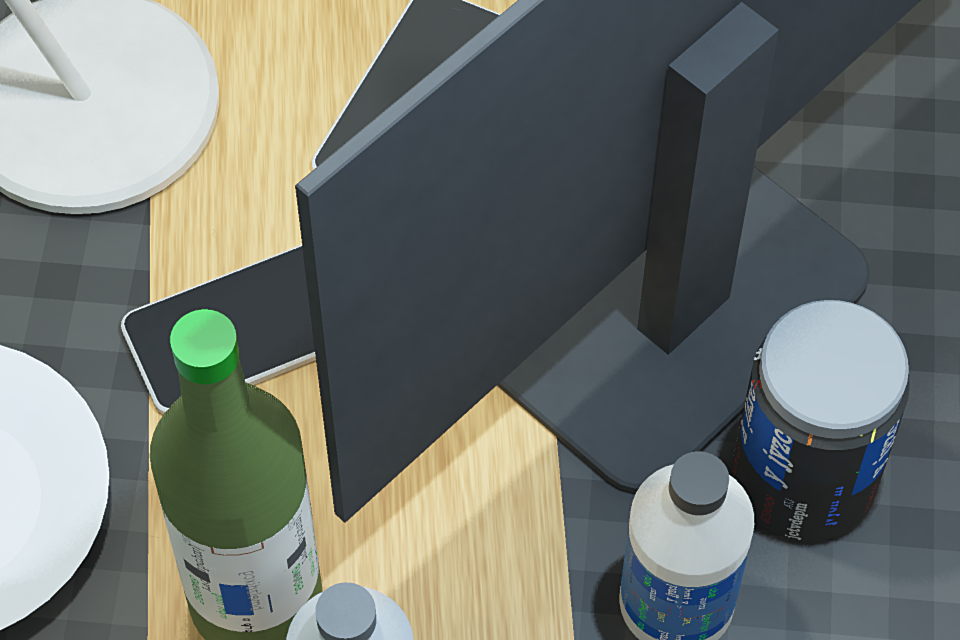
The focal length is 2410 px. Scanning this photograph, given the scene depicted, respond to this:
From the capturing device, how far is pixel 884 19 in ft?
4.659

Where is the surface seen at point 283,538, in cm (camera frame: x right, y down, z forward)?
(-10.0, 11.1, 123.1)

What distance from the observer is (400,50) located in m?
1.541

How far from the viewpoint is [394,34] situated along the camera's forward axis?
1547mm

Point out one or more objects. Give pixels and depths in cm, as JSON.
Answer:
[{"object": "jar", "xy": [820, 419], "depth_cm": 126.1}]

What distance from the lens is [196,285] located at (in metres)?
1.457

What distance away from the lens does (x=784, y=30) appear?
130.3 cm

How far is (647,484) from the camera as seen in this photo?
1271 millimetres

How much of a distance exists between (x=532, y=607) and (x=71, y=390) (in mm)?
296

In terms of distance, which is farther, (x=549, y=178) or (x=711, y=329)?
(x=711, y=329)

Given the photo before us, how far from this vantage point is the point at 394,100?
1.522 meters

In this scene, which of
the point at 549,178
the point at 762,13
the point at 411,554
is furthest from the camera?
the point at 411,554

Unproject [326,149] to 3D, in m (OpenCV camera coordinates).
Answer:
(-0.096, -0.106, 1.504)

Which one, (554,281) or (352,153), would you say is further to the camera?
(554,281)

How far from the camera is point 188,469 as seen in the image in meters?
1.170

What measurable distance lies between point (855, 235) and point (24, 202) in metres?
0.511

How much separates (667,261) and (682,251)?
2.3 cm

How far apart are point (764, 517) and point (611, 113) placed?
295mm
